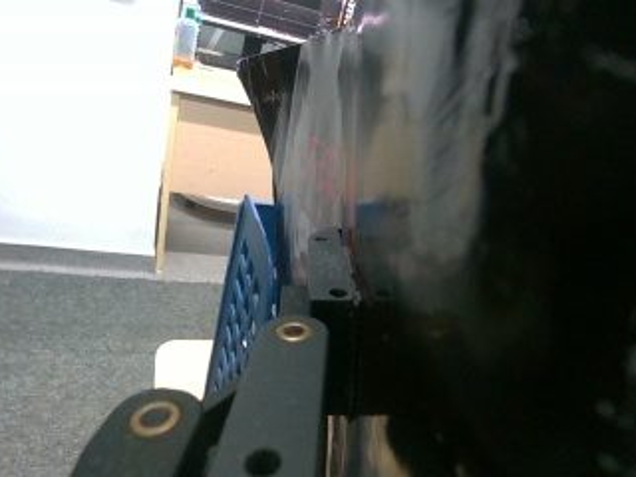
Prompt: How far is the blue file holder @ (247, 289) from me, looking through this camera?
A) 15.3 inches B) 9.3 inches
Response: B

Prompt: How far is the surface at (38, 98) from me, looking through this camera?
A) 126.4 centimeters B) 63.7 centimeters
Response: A

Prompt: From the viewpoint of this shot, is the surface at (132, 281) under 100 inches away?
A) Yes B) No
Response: A

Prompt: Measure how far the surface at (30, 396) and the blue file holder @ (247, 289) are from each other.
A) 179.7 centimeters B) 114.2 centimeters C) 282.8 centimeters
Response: B

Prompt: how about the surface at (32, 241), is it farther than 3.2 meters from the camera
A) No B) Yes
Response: A

